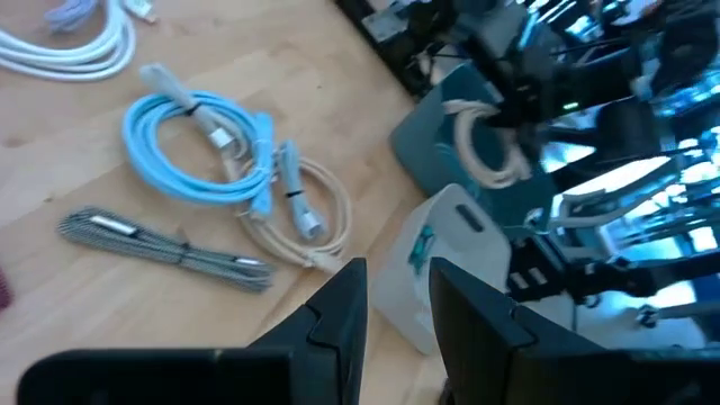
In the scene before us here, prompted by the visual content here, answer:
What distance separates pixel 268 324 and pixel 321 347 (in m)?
0.31

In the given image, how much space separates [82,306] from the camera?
0.855 ft

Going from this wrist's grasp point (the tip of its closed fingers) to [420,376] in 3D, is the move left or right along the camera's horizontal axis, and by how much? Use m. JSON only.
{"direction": "right", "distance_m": 0.058}

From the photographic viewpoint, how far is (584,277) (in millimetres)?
752

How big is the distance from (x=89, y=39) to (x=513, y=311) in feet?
1.42

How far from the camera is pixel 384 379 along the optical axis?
0.40 meters

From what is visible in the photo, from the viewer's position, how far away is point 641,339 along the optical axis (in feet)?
10.98

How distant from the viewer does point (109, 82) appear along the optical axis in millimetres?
336

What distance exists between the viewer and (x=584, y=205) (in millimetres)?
2215

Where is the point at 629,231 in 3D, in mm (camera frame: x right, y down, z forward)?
(2669, 250, 3611)

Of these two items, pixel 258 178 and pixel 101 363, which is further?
pixel 258 178

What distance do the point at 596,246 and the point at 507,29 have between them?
1537mm

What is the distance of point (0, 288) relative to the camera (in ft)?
0.77

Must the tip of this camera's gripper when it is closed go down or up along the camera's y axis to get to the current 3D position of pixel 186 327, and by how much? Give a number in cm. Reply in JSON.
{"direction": "down", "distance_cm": 8.1}

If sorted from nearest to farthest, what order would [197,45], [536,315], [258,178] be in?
[536,315] < [258,178] < [197,45]

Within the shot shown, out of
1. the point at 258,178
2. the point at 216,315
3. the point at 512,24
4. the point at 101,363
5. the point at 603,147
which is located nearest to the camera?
the point at 101,363

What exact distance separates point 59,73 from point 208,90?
13.1 cm

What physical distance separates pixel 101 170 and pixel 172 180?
6.0 centimetres

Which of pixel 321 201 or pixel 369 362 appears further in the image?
pixel 321 201

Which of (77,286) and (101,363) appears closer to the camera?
(101,363)

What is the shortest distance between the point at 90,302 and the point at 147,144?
134mm

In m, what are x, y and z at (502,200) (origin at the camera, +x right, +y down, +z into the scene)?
(0.259, -0.010, 0.675)

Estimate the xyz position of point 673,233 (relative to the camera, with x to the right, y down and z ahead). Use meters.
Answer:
(2.962, 0.260, 3.436)

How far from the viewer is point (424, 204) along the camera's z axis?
50.4 cm

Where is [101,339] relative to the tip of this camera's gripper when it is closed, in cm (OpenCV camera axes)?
(-19.9, 7.7, 15.1)

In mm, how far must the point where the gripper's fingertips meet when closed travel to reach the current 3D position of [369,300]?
337

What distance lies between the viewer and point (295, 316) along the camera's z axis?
0.228 feet
